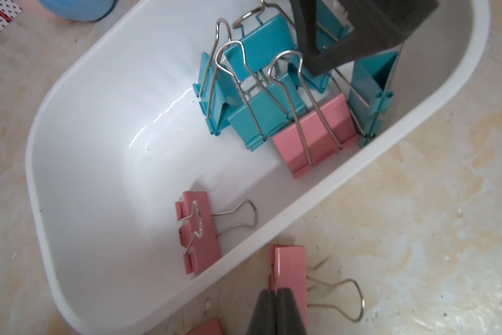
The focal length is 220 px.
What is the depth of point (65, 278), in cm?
11.9
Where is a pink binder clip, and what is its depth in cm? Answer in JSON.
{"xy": [197, 230], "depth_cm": 15.2}
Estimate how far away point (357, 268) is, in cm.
13.7
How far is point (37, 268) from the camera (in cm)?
20.6
